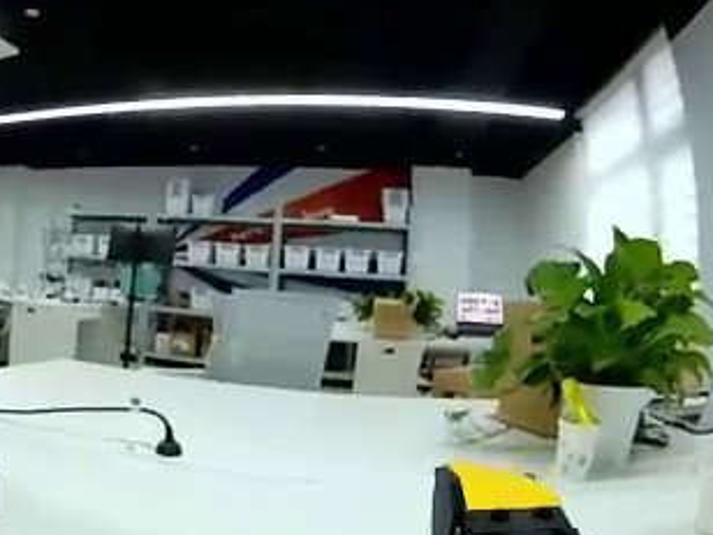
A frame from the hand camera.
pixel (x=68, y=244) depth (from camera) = 4.82 m
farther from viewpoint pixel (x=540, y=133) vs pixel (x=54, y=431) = pixel (x=540, y=133)
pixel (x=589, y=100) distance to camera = 3.90 m
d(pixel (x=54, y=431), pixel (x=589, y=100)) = 4.55 m
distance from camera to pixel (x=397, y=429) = 0.89 m
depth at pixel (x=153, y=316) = 5.35 m
